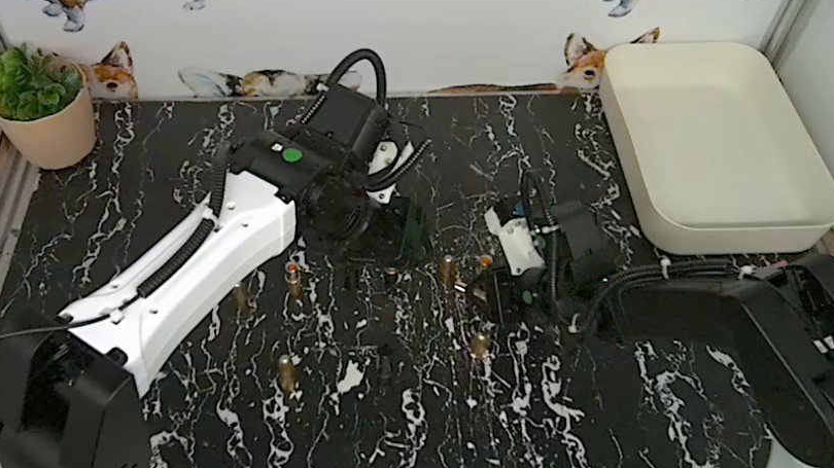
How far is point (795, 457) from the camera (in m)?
0.528
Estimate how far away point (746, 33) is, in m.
1.202
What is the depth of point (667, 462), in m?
0.873
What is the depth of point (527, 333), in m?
0.976
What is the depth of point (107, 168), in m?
1.164
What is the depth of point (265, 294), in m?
1.013
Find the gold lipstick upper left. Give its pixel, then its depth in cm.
(299, 296), 101.1 cm
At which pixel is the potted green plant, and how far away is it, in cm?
(42, 100), 105.1 cm
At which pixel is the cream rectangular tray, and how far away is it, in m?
(700, 127), 1.106 m
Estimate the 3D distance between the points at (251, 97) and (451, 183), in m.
0.369
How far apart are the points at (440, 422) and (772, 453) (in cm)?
40.4
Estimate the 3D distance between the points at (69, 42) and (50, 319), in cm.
79.7
